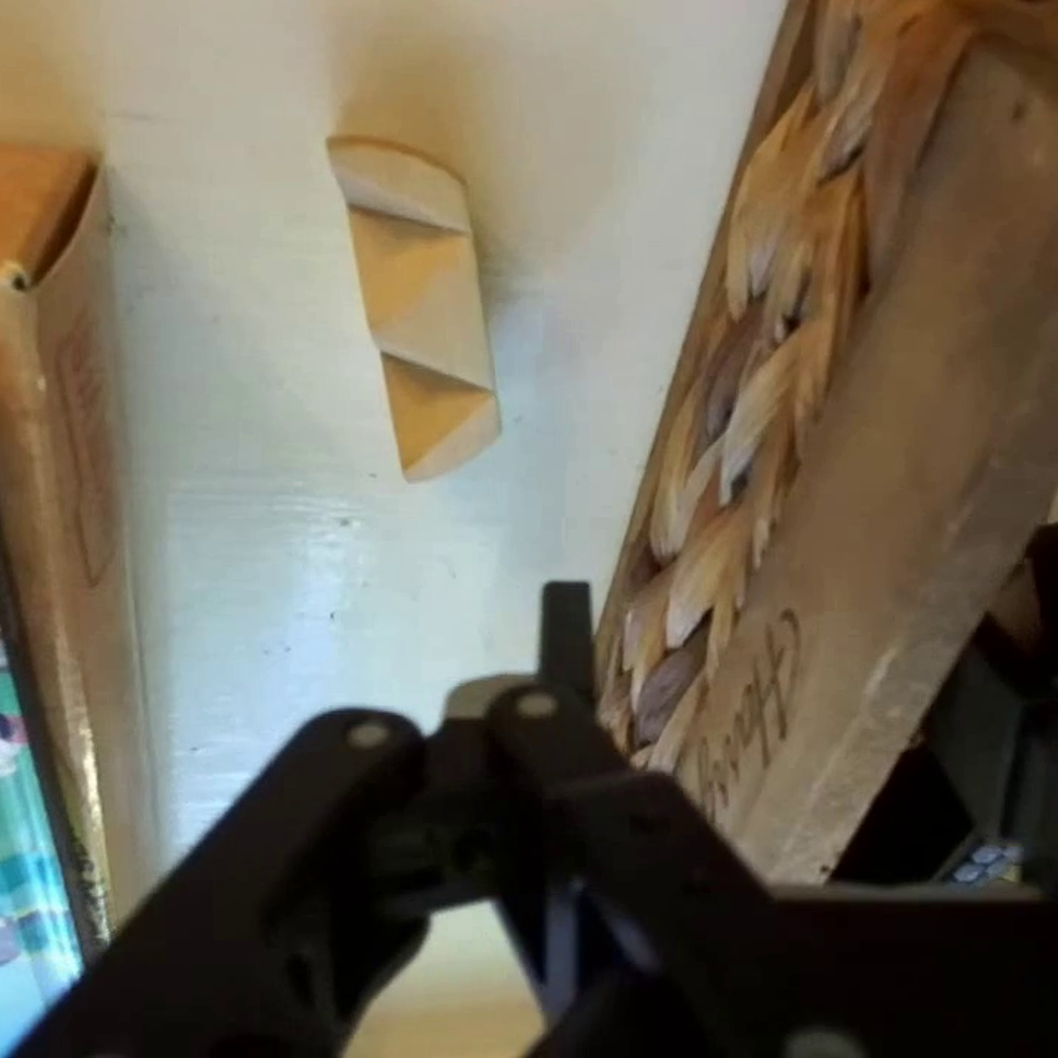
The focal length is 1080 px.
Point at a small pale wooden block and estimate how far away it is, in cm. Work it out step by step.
Location: (407, 207)
Opposite edges: (367, 311), (478, 285)
Span in pixels = √((478 - 367)² + (311 - 285)²) = 114 px
Actual span ≈ 2.2 cm
Depth = focal length × actual span / span in pixels = 1080 × 2.2 / 114 = 20.8 cm
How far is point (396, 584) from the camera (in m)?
0.281
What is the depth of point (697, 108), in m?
0.211
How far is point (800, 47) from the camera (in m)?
0.196
